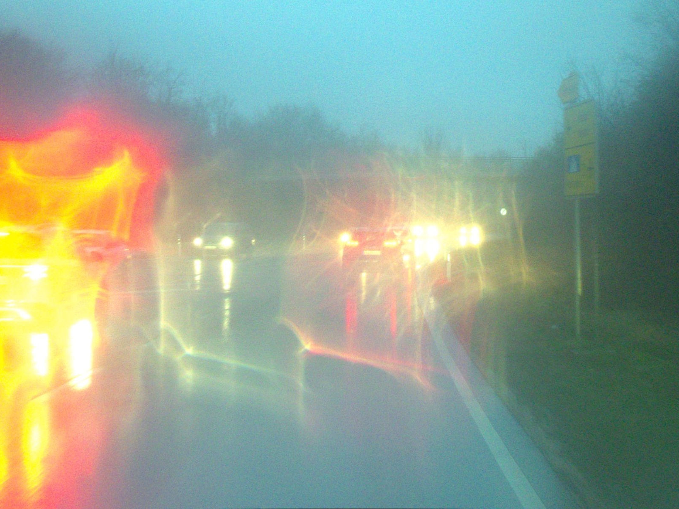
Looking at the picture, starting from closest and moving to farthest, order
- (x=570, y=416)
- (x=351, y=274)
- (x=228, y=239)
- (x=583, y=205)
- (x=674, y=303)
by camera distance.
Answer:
(x=570, y=416) < (x=583, y=205) < (x=674, y=303) < (x=351, y=274) < (x=228, y=239)

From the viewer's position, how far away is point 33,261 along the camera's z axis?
17.7 m

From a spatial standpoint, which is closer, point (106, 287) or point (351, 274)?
point (106, 287)

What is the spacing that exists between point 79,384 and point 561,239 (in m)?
6.54

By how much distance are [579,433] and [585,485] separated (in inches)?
87.3

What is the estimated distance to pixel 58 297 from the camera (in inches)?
694

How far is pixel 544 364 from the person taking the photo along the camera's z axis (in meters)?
16.8

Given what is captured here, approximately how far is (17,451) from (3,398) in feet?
2.16

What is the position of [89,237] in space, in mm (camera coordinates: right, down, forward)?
(-3080, -212, 17904)

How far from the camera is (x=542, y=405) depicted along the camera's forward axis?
43.7ft

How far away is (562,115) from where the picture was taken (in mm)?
19515

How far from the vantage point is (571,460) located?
10.1 meters

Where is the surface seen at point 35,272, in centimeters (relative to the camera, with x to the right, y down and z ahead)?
(-369, 21, 1764)

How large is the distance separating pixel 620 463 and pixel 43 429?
9.46 meters

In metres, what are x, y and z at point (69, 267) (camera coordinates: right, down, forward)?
(-3.31, 0.16, 17.83)

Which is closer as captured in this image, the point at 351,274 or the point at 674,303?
the point at 674,303

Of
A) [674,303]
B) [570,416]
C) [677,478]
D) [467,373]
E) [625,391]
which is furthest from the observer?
[674,303]

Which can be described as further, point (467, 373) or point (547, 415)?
point (467, 373)

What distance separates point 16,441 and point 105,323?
1792mm

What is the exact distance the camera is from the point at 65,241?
17837 mm

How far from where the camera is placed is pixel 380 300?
41561mm

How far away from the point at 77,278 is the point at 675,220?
14.6m

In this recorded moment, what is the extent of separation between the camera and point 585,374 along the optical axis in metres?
14.8
